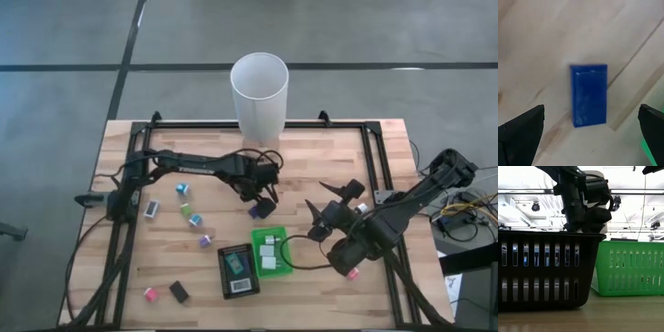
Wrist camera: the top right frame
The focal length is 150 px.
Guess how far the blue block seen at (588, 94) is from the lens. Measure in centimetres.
About 14.1 centimetres.
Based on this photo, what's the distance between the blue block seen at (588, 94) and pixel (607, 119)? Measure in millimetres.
About 46 millimetres.
